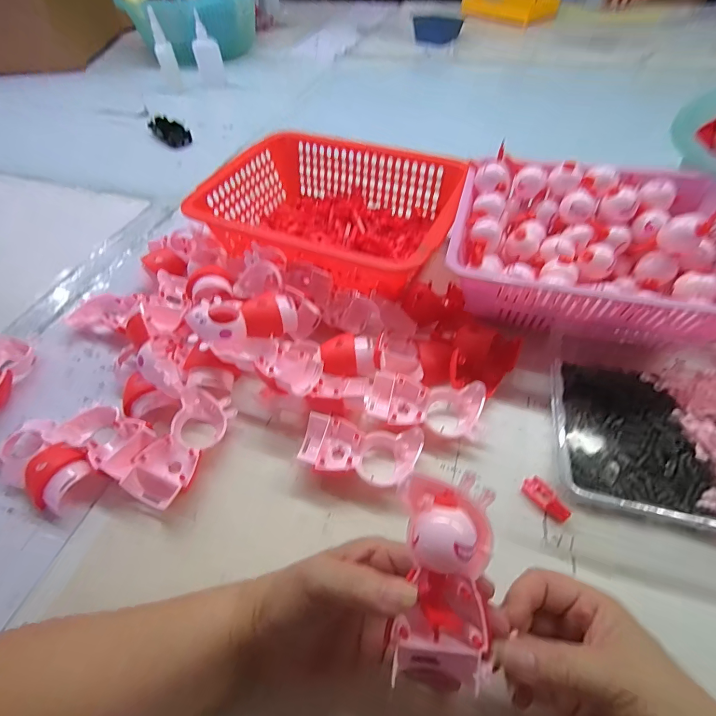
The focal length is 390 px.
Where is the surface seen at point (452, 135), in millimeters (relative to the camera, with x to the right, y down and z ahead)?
(269, -630, 1096)

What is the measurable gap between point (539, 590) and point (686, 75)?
3.824 ft

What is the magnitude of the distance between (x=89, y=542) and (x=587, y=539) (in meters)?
0.395

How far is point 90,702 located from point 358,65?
1.229m

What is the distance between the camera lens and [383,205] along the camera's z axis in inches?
21.66

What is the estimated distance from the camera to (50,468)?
0.326m

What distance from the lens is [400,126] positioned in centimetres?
107.0

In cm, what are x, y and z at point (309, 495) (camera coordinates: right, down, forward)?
(-4.1, 11.7, 32.9)

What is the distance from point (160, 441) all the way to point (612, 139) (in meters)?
1.229

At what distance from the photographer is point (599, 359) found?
39.1 cm

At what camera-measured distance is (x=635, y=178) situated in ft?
1.399

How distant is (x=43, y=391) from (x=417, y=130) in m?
1.074

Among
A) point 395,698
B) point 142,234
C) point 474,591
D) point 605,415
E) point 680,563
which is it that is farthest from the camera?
point 142,234

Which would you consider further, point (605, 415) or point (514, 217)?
point (514, 217)

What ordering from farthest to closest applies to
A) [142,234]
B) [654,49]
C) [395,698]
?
[654,49] > [142,234] > [395,698]

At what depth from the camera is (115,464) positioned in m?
0.327

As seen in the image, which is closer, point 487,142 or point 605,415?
point 605,415

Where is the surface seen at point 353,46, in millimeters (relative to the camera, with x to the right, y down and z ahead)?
(-12, -847, 1050)

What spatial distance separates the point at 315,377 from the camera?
35.8cm

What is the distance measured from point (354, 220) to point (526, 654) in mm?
468

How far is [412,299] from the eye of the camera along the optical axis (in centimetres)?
42.7

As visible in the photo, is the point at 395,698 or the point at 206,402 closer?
the point at 395,698

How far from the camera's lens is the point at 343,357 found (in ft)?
1.257
